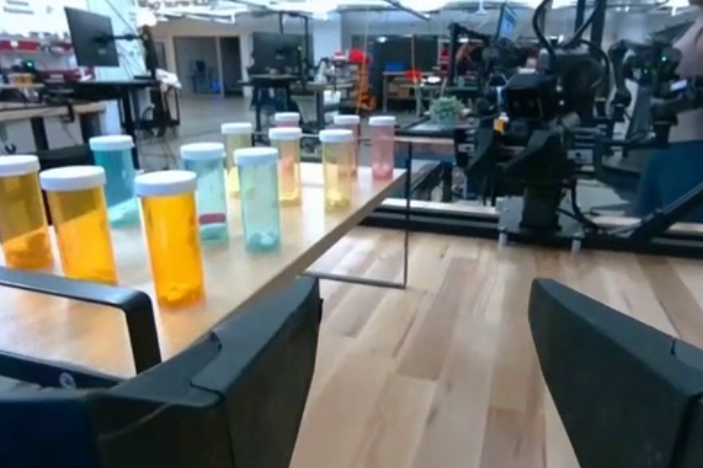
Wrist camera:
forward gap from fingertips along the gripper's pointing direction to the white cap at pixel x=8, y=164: 13.9 centimetres
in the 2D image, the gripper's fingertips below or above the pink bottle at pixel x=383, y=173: below
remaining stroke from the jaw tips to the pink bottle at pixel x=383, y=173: 39.1 centimetres
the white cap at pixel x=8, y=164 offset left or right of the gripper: 20.9 centimetres left
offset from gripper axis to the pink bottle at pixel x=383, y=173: 2.0 centimetres left, then 7.0 centimetres down
